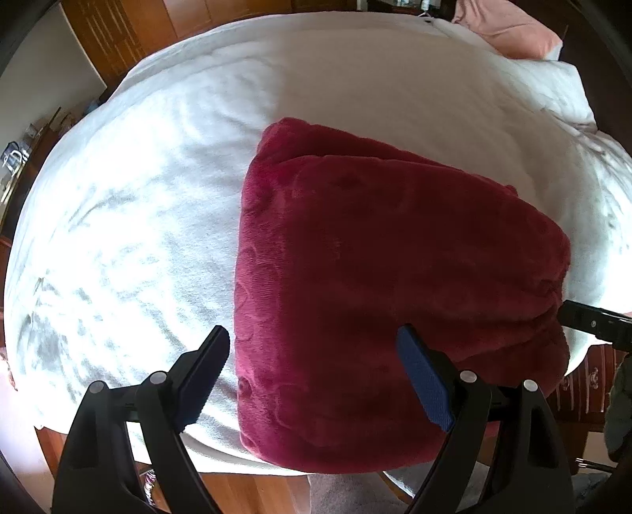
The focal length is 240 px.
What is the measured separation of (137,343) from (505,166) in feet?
1.73

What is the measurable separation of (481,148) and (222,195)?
1.144 feet

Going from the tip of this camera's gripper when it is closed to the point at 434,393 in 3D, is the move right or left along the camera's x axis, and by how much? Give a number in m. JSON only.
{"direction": "right", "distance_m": 0.044}

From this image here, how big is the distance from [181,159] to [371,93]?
0.921 feet

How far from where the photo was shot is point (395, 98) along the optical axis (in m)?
0.27

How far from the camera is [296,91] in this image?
28.2 cm

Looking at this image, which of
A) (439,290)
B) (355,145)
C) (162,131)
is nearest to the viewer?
(439,290)

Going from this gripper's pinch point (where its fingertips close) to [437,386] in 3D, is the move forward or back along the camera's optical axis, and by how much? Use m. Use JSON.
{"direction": "back", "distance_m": 0.062}

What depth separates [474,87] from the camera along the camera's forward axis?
288 mm

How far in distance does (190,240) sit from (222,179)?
80 millimetres

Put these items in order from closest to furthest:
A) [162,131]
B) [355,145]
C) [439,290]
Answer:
[439,290]
[355,145]
[162,131]

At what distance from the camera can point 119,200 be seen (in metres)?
0.28

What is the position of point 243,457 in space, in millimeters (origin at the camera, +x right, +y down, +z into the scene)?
(-72, 205, 186)

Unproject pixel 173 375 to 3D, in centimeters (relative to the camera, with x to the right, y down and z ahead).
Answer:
(-5.0, 4.1, 7.1)

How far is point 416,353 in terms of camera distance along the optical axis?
0.306 ft

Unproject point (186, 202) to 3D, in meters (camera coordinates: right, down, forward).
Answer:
(-0.153, -0.072, 0.261)

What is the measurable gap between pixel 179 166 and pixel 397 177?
27.5cm

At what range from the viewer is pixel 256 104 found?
281 mm

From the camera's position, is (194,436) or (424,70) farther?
(424,70)

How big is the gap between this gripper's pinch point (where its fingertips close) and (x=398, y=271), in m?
0.06

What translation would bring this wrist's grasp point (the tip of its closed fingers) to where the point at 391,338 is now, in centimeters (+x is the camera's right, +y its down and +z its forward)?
(4.9, 1.3, 1.0)

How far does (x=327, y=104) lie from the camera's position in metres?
0.27

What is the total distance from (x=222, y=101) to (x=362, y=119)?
20.6 centimetres

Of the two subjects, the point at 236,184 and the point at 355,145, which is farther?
the point at 236,184

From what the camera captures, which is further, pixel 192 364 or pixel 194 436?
pixel 194 436

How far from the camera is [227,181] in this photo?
26.1 centimetres

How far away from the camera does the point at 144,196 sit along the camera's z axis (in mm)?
272
